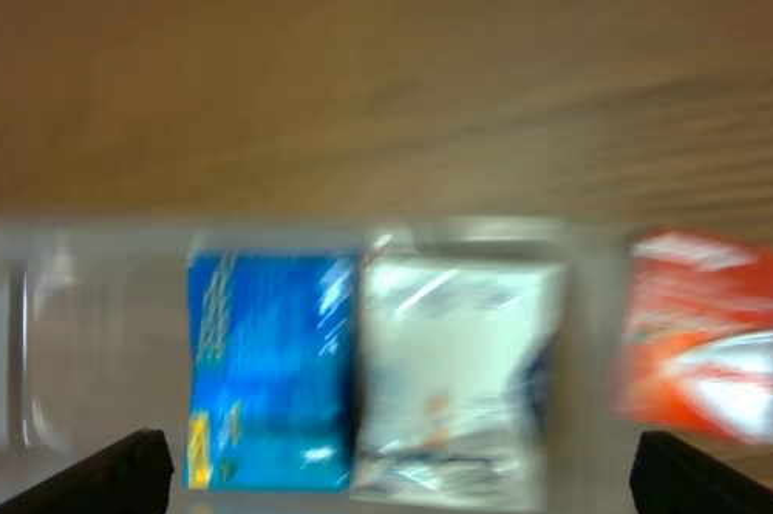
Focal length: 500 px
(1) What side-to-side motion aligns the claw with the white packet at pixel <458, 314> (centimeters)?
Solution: 2.7 cm to the right.
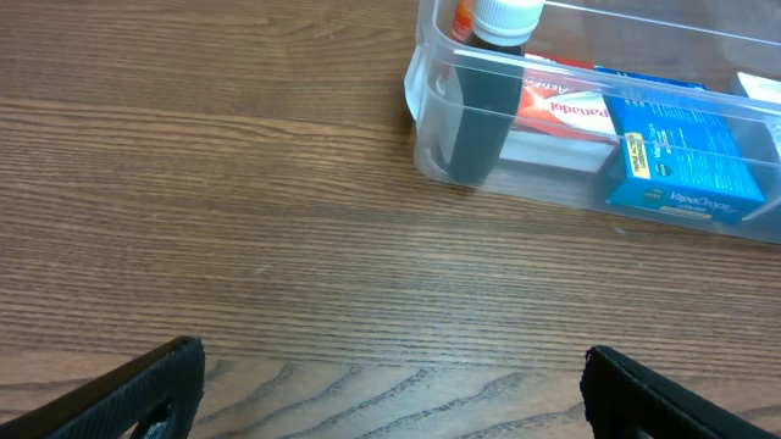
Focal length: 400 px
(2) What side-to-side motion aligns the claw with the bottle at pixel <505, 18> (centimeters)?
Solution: 4.9 cm to the right.
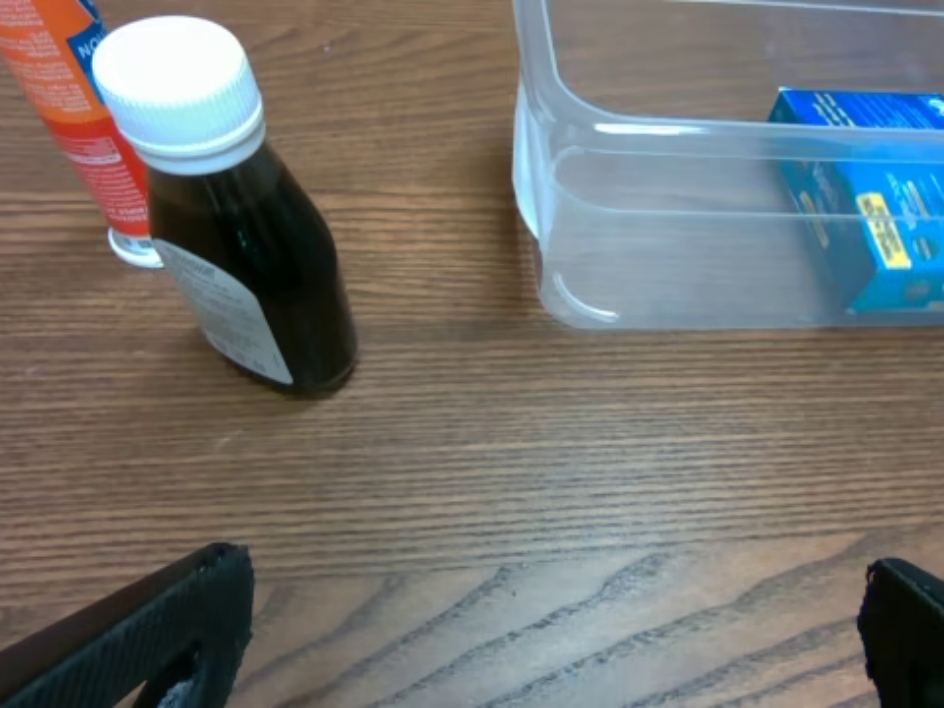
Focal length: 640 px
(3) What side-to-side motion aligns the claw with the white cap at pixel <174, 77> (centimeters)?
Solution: 7.6 cm to the left.
